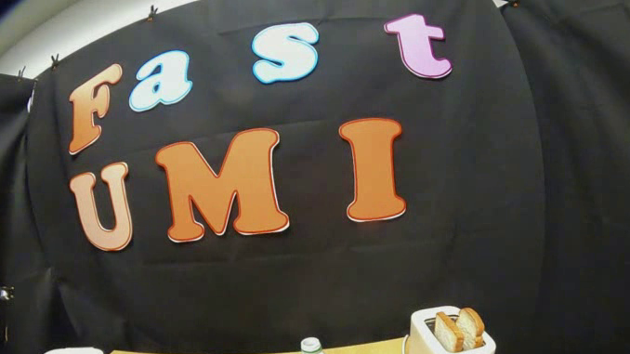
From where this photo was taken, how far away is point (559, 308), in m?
0.549m from the camera.
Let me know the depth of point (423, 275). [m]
Point (423, 275) sits about 0.743m away.
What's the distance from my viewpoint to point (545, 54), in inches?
It's about 25.4in away.
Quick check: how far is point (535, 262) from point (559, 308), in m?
Best guess: 0.201m.
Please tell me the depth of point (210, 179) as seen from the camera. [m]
It's 0.761m away.
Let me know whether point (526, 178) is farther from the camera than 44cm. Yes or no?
yes
